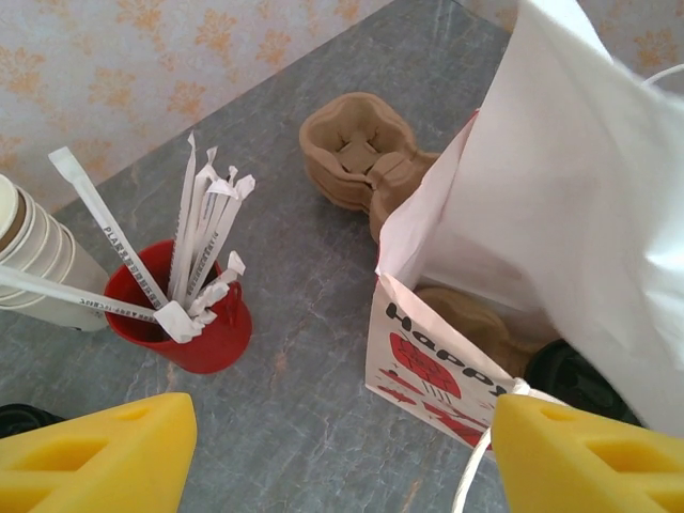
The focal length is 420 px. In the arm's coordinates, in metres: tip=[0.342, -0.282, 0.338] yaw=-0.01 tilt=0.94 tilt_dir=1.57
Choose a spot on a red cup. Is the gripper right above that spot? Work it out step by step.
Red cup: pixel (215, 350)
Spot straight below the gripper: (352, 464)
Offset right in the picture ≈ -0.122 m
Offset up in the picture ≈ 0.092 m
Picture right, in the arm's axes = (cos(yaw), sin(yaw)) = (cos(-0.01), sin(-0.01)) = (1.000, -0.010)
Picture up, in the arm's axes = (-sin(yaw), cos(yaw)) = (0.010, 1.000)
Move = offset right × picture right + offset up × picture up = -0.122 × (1.000, -0.010) + 0.092 × (0.010, 1.000) = (-0.121, 0.093) m
New position = tip + move = (0.342, -0.282) + (-0.121, 0.093) = (0.221, -0.189) m
Distance to move = √((-0.121)² + 0.093²) = 0.153 m
Lined up (within 0.02 m)? 0.153 ≥ 0.02, so no
